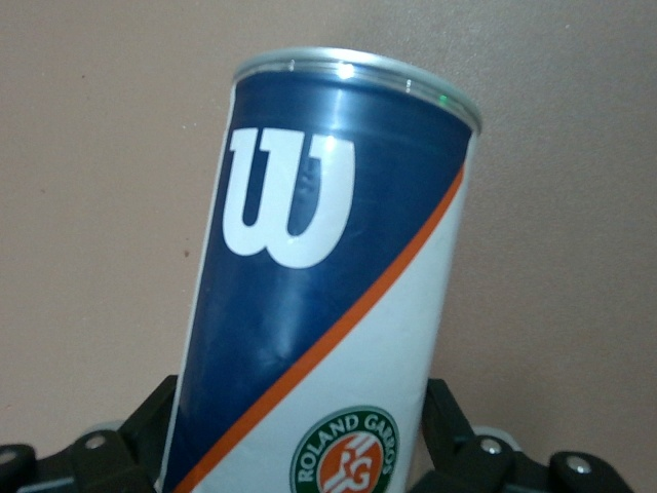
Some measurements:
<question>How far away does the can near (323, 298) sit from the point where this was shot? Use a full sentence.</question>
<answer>From the viewpoint of this photo, the can near (323, 298) is 3.6 inches away.</answer>
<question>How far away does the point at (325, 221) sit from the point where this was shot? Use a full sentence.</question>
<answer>From the viewpoint of this photo, the point at (325, 221) is 3.6 inches away.</answer>
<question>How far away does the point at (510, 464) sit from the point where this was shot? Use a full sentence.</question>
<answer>From the viewpoint of this photo, the point at (510, 464) is 3.8 inches away.</answer>
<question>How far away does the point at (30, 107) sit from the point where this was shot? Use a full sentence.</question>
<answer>From the viewpoint of this photo, the point at (30, 107) is 7.5 inches away.</answer>
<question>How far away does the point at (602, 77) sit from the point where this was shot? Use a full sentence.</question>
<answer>From the viewpoint of this photo, the point at (602, 77) is 5.7 inches away.</answer>
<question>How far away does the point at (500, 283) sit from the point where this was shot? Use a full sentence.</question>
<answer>From the viewpoint of this photo, the point at (500, 283) is 5.9 inches away.</answer>
